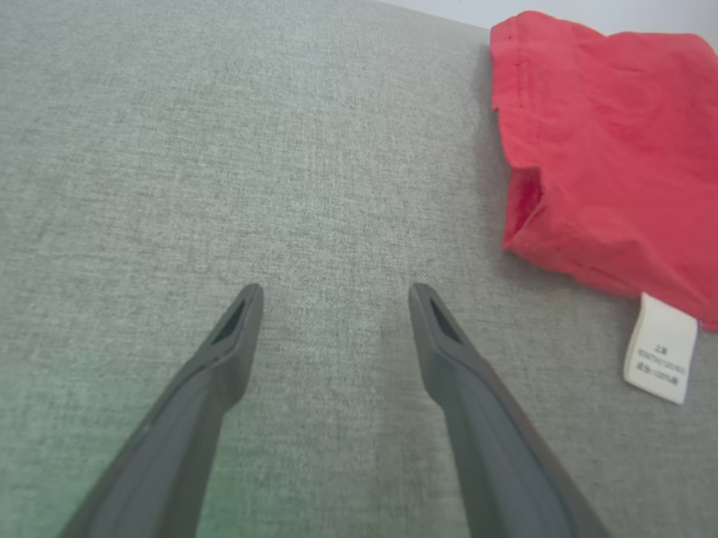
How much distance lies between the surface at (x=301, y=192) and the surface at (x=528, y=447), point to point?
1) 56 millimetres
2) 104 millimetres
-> 2) 104 millimetres
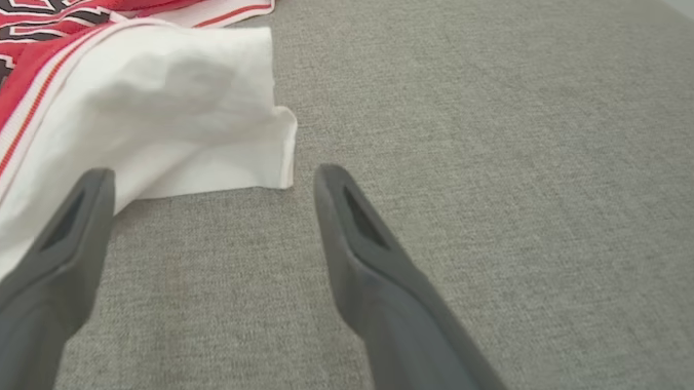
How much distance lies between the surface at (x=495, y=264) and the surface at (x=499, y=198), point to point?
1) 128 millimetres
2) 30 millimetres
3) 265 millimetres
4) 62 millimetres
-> 2) 30 millimetres
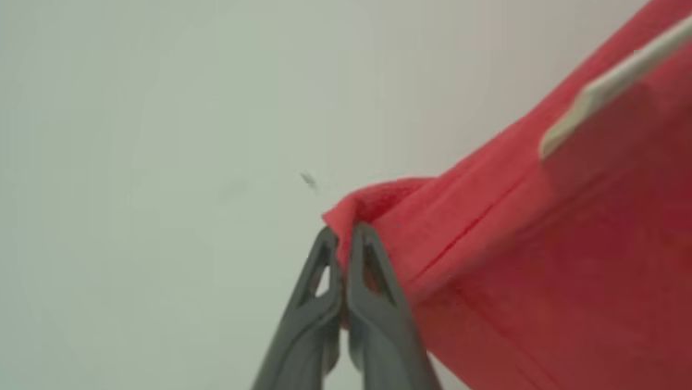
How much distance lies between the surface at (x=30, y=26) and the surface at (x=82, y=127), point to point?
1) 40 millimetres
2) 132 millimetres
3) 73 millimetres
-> 2) 132 millimetres
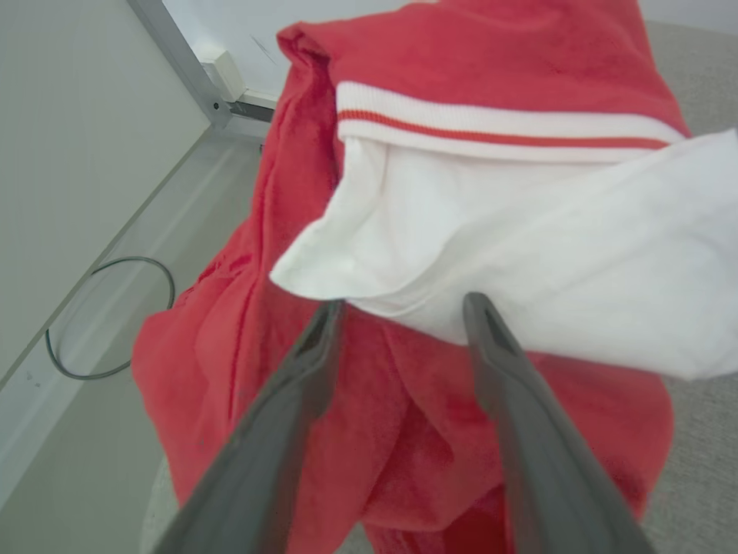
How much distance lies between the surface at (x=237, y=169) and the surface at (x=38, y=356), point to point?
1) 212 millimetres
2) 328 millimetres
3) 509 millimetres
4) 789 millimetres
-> 3) 509 millimetres
